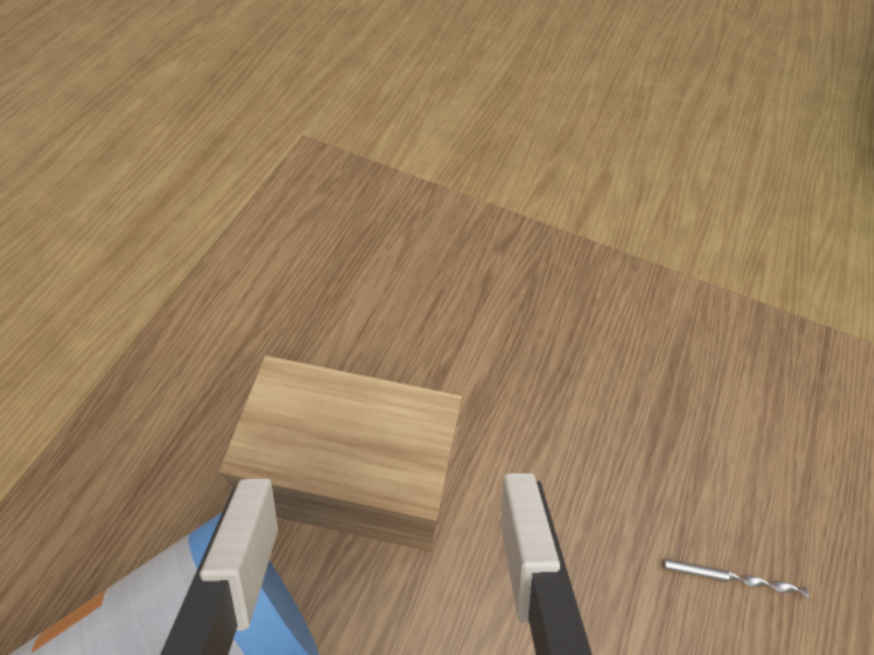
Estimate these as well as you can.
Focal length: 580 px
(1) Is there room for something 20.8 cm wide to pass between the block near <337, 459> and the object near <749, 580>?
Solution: No.
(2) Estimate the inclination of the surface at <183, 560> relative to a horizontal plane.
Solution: 35°.
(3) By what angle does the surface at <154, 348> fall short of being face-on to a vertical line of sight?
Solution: 0°.
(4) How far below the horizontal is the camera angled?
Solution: 60°.
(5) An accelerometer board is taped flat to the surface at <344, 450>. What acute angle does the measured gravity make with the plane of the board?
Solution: 90°.
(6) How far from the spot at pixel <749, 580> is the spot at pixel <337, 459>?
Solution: 19.5 cm.
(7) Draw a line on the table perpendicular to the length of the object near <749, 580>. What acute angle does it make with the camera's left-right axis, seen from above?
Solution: 83°.
